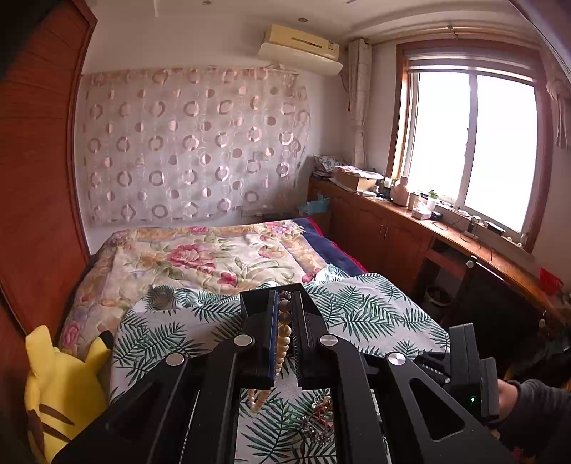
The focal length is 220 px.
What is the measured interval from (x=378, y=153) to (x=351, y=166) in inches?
13.13

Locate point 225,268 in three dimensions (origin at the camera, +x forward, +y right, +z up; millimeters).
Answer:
(1064, -297, -125)

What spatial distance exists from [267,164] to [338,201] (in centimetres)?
79.4

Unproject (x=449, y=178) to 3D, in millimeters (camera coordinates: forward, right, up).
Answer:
(1430, 1401, 554)

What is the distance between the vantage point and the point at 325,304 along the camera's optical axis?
480mm

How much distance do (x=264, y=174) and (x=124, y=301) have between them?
1.78 meters

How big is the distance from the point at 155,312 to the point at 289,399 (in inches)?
12.41

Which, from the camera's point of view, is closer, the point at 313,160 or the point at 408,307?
the point at 408,307

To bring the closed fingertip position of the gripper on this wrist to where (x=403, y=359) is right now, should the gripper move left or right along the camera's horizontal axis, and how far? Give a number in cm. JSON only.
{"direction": "right", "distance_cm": 4.2}

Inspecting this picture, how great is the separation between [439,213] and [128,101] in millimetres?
2759

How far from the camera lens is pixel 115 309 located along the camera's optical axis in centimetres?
61.2

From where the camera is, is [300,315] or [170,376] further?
[300,315]

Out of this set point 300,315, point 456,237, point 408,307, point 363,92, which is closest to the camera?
point 300,315

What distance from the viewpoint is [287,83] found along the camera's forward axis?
1.77 metres

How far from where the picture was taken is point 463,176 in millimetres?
1269

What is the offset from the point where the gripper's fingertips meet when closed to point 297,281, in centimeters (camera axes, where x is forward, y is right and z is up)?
(89.0, 5.9, -14.7)

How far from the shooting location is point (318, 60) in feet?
5.28

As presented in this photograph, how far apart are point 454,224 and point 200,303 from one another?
1742 millimetres

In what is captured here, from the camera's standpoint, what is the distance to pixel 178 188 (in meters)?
1.84

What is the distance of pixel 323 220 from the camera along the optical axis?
2.08m

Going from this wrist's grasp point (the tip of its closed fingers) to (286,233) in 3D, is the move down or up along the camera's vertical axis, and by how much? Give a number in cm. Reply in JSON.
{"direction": "up", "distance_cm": 9.6}

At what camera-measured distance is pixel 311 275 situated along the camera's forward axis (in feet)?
3.49

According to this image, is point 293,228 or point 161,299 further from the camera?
point 293,228

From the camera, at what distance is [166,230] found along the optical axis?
4.327ft

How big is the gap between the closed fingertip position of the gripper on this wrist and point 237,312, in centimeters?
33.5

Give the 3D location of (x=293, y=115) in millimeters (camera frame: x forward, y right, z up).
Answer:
(1966, 88, 1295)

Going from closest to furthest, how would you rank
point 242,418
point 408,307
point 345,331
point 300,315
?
1. point 300,315
2. point 242,418
3. point 345,331
4. point 408,307
